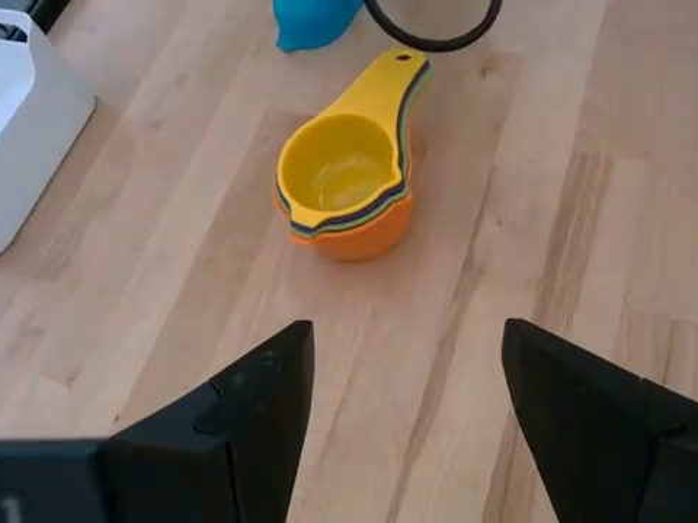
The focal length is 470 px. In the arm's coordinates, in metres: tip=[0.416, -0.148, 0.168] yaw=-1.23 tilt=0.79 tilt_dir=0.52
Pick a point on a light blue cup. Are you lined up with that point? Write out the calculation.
Light blue cup: pixel (325, 26)
Spot straight below the gripper: (442, 424)
Gap right in the picture ≈ -0.073 m
Gap up in the picture ≈ 0.306 m
Picture right, in the arm's axes = (cos(yaw), sin(yaw)) = (cos(-1.23), sin(-1.23)) = (0.334, -0.942)
Picture up, in the arm's axes = (-sin(yaw), cos(yaw)) = (0.942, 0.334)
Move = gap right × picture right + gap up × picture up = -0.073 × (0.334, -0.942) + 0.306 × (0.942, 0.334) = (0.264, 0.171) m
Goal = tip + move = (0.416, -0.148) + (0.264, 0.171) = (0.680, 0.023) m
Distance to move = √(0.264² + 0.171²) = 0.315 m
Lined up (within 0.02 m)? 0.315 ≥ 0.02, so no
